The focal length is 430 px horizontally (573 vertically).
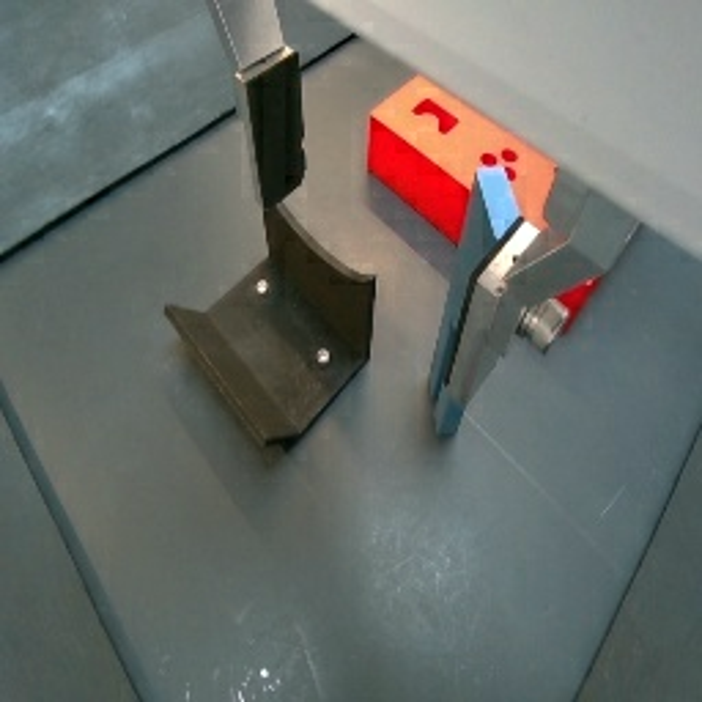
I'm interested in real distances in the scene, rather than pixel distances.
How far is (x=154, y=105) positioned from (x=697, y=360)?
0.54 meters

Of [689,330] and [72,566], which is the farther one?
[689,330]

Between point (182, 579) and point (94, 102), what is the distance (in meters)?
0.36

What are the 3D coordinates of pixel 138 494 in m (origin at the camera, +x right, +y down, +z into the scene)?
(-0.143, 0.076, 0.298)

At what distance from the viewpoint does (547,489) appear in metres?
0.30

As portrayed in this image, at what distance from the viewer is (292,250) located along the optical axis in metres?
0.35

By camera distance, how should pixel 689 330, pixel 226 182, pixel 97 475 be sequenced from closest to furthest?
pixel 97 475 < pixel 689 330 < pixel 226 182

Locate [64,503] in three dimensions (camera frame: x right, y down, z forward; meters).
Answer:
(-0.194, 0.079, 0.295)

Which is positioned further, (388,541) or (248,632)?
(388,541)

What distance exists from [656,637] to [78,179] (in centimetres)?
53.5

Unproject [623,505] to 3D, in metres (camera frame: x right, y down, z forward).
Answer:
(0.198, 0.082, 0.298)

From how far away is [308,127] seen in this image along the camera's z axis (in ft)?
1.58

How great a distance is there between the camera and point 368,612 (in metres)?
0.27

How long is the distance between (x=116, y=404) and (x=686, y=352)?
0.47 meters

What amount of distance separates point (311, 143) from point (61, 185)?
24.9 cm

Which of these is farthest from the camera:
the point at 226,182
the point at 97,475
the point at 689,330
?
the point at 226,182

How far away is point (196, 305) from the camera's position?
1.219ft

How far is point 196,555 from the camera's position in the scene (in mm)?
281

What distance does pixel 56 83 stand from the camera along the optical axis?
0.41 m

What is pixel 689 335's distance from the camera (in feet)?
1.19

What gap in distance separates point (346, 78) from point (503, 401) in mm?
363

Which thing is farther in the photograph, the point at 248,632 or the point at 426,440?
the point at 426,440

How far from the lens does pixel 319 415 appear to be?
0.33m
